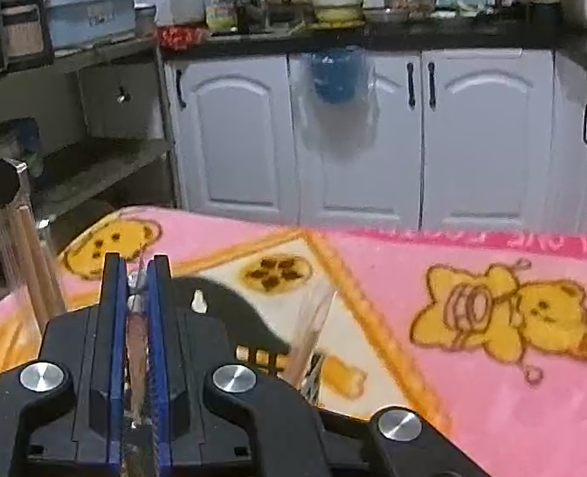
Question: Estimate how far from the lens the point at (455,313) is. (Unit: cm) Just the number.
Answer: 55

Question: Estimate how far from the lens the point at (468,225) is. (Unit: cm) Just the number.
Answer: 165

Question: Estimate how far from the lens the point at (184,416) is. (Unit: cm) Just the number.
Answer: 8

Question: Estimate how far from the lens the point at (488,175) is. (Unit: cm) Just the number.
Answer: 155

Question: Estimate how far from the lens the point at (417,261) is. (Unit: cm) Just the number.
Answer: 66

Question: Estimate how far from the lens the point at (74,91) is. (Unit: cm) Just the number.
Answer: 176

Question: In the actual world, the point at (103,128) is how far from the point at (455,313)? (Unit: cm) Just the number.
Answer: 160

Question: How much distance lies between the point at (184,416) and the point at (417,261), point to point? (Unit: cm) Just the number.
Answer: 60

